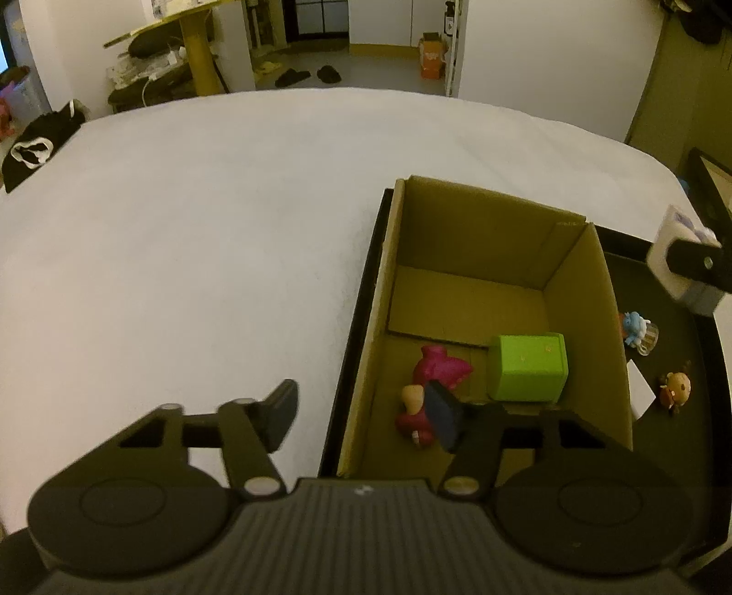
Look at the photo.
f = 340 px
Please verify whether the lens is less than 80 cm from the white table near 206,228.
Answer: yes
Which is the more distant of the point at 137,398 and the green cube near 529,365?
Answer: The point at 137,398 lies farther out.
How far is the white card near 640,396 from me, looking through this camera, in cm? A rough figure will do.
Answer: Somewhere near 21 cm.
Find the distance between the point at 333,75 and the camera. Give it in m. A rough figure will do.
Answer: 1.71 m or so.
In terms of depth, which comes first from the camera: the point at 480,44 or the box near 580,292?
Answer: The box near 580,292 is the nearer one.
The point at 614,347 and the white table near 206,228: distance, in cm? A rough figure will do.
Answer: Around 40 cm, point to point.
